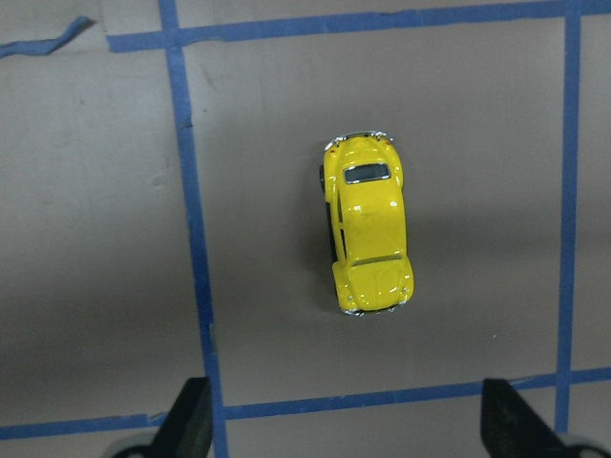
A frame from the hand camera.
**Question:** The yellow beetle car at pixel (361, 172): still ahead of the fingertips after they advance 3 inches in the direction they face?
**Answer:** yes

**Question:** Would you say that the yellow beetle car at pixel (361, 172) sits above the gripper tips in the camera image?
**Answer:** yes

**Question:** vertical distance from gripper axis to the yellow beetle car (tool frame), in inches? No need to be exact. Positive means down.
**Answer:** -3

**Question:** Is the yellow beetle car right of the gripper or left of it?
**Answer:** right

